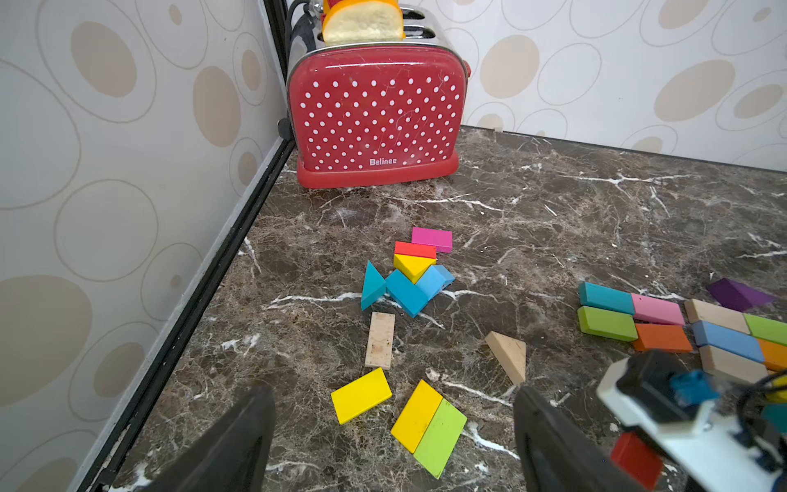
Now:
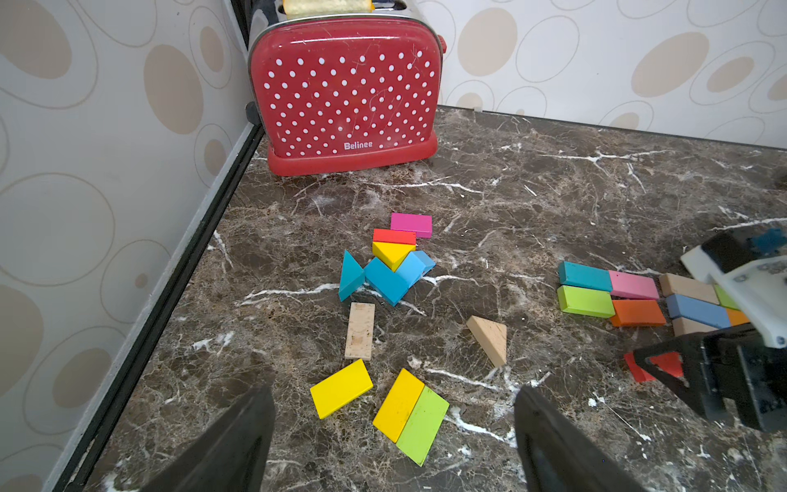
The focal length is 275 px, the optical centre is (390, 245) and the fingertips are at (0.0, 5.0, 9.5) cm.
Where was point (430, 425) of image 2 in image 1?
[447, 438]
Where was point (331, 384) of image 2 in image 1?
[351, 390]
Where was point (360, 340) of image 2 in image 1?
[380, 349]
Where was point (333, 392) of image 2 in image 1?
[352, 399]
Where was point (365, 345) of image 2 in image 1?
[385, 355]
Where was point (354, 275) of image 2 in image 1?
[376, 285]
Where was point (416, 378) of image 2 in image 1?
[434, 390]
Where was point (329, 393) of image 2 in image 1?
[348, 400]
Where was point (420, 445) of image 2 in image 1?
[437, 458]
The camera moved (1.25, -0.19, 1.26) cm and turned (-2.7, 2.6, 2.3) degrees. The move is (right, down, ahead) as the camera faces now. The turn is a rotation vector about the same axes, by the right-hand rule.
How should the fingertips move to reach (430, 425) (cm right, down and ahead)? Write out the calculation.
Match in image 1: (447, 438)
Lens distortion: small
With the camera's turn undone = (447, 438) rotated by (2.7, -2.6, -2.3) degrees = (440, 416)
Disparity in x = 440 - 430 = 10 px
Pixels from centre = 440 - 390 = 50 px
Depth = (focal length * move right - pixels from centre * move ahead) / disparity = (275 * 1.25 - 50 * 1.26) / 10 = (343.75 - 63) / 10 = 280.75 / 10 = 28.1 cm
Right of the camera ~ 4.1 cm
Down from the camera ~ 17.2 cm
From the fingertips = (right, down, depth) - fingertips = (4.1, 17.2, 28.1) - (0.0, 5.0, 9.5) = (4.1, 12.2, 18.6) cm
Between the fingers? no
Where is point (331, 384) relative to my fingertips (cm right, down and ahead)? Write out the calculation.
Match in image 1: (351, 390)
Lens distortion: small
With the camera's turn undone = (351, 390) rotated by (2.7, -2.6, -2.3) degrees = (345, 376)
Disparity in x = 345 - 331 = 14 px
Pixels from centre = 345 - 390 = -45 px
Depth = (focal length * move right - pixels from centre * move ahead) / disparity = (275 * 1.25 - (-45) * 1.26) / 14 = (343.75 - (-56.7)) / 14 = 400.45 / 14 = 28.6 cm
Right of the camera ~ -6.1 cm
Down from the camera ~ 13.5 cm
From the fingertips = (right, down, depth) - fingertips = (-6.1, 13.5, 28.6) - (0.0, 5.0, 9.5) = (-6.1, 8.5, 19.1) cm
Between the fingers? no
